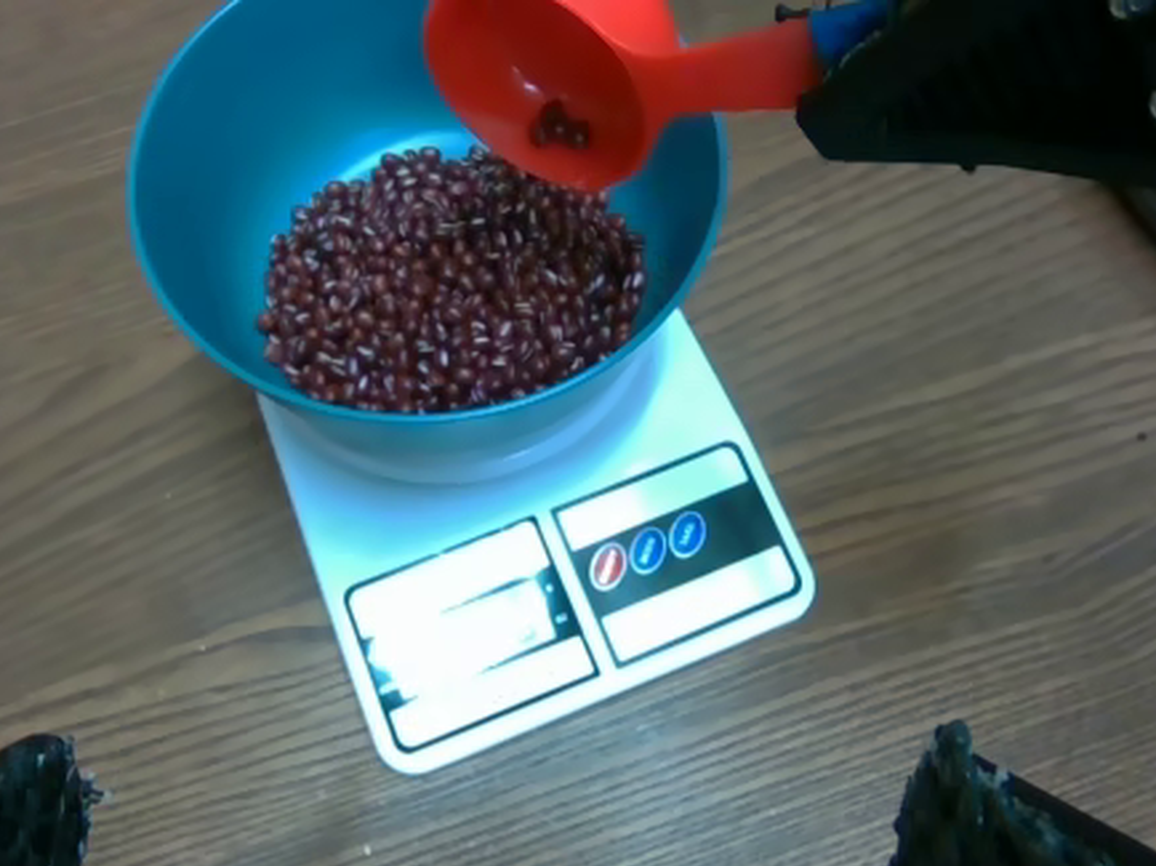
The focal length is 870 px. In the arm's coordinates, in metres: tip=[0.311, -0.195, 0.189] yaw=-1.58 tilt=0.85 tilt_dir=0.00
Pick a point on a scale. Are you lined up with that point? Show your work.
Scale: at (558, 627)
Where the gripper would land if lowered straight down: (510, 820)
Error right in the picture ≈ 0.015 m
Error up in the picture ≈ 0.058 m
Picture right, in the arm's axes = (cos(yaw), sin(yaw)) = (cos(-1.58), sin(-1.58)) = (-0.009, -1.000)
Picture up, in the arm's axes = (-sin(yaw), cos(yaw)) = (1.000, -0.009)
Move = error right · picture right + error up · picture up = 0.015 · (-0.009, -1.000) + 0.058 · (1.000, -0.009) = (0.058, -0.016) m
Goal = tip + move = (0.311, -0.195) + (0.058, -0.016) = (0.369, -0.211) m
Distance to move = √(0.058² + (-0.016)²) = 0.060 m
Lined up (within 0.02 m)? 0.060 ≥ 0.02, so no
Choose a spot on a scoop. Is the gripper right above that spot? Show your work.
Scoop: at (544, 83)
Where the gripper would land if lowered straight down: (510, 820)
Error right in the picture ≈ 0.009 m
Error up in the picture ≈ 0.175 m
Picture right, in the arm's axes = (cos(yaw), sin(yaw)) = (cos(-1.58), sin(-1.58)) = (-0.009, -1.000)
Picture up, in the arm's axes = (-sin(yaw), cos(yaw)) = (1.000, -0.009)
Move = error right · picture right + error up · picture up = 0.009 · (-0.009, -1.000) + 0.175 · (1.000, -0.009) = (0.175, -0.011) m
Goal = tip + move = (0.311, -0.195) + (0.175, -0.011) = (0.486, -0.206) m
Distance to move = √(0.175² + (-0.011)²) = 0.175 m
Lined up (within 0.02 m)? 0.175 ≥ 0.02, so no
